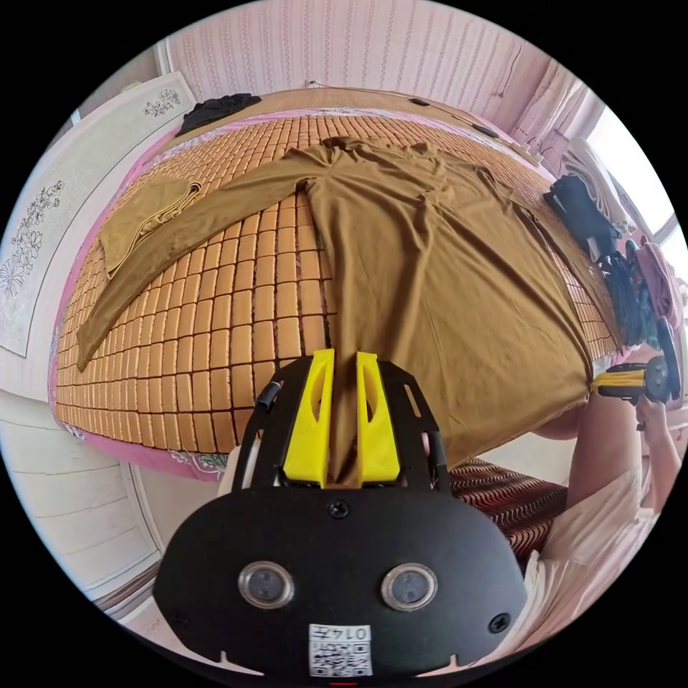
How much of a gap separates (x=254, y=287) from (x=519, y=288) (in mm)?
379

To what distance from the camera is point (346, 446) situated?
179 mm

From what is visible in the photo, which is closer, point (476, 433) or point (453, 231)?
point (476, 433)

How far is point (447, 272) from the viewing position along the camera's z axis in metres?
0.235

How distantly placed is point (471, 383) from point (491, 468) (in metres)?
0.604

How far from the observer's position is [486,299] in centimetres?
22.9

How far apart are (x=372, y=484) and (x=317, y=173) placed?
41.6 cm

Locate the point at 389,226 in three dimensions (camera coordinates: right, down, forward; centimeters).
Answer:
(5.9, -17.3, 24.7)

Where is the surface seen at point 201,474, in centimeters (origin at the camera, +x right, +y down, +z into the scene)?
(-17.7, 15.0, 17.9)

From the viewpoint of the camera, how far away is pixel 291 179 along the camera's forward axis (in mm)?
265

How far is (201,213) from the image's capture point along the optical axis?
0.245 m

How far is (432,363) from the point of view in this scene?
0.205 m

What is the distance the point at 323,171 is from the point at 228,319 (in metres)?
0.304

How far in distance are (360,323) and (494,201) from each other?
466 mm

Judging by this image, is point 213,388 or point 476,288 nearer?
point 213,388

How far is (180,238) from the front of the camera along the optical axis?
22.6 cm

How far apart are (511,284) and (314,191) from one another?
33.5 centimetres

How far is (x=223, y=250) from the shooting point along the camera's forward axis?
8.79 inches

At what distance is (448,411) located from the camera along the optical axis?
192mm

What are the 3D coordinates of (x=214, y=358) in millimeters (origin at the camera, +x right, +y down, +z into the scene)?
(-145, 9, 192)
